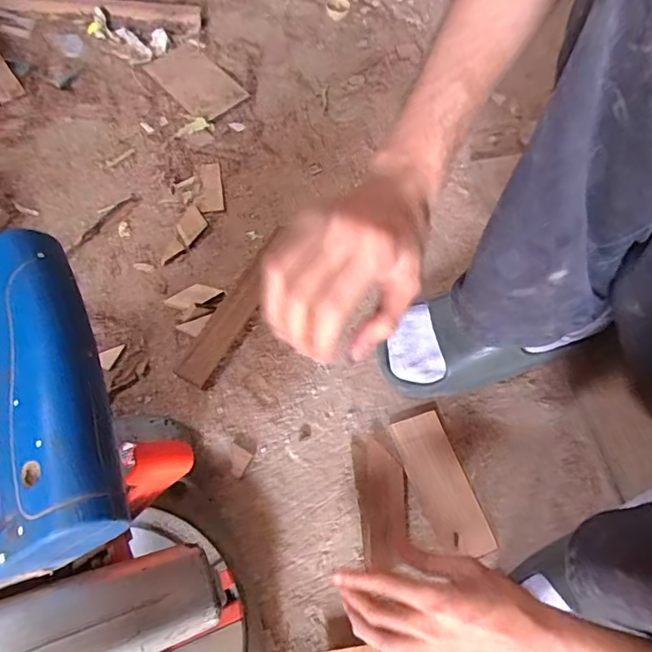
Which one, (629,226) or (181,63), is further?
(181,63)

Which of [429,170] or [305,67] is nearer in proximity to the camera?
[429,170]

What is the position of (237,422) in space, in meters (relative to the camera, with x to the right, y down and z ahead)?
(-0.093, 0.102, 0.543)

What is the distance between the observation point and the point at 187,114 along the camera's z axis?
727 mm

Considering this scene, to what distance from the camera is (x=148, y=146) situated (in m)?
0.71

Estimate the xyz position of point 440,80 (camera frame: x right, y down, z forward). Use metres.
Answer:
(0.076, -0.163, 0.355)

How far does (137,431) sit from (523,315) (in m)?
0.36

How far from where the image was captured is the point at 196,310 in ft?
1.93

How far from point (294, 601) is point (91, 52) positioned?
2.629 ft

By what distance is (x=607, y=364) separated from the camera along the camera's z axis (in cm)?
59.1

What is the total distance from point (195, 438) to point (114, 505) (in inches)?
14.28

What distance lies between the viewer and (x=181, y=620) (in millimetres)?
218

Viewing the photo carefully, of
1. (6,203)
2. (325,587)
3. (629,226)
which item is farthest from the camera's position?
(6,203)

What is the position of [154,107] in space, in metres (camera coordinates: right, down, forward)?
(-0.242, -0.307, 0.734)

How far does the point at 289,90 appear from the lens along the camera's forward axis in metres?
0.77

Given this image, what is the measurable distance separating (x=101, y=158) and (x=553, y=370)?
2.054 feet

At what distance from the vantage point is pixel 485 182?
2.337 ft

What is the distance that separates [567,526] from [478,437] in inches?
4.58

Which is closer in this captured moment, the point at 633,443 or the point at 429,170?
the point at 429,170

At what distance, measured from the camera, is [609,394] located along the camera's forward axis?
58.4cm

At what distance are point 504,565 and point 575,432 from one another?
0.17 m

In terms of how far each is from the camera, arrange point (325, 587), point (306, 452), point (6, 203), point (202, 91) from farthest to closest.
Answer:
point (202, 91)
point (6, 203)
point (306, 452)
point (325, 587)

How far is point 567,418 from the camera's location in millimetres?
575
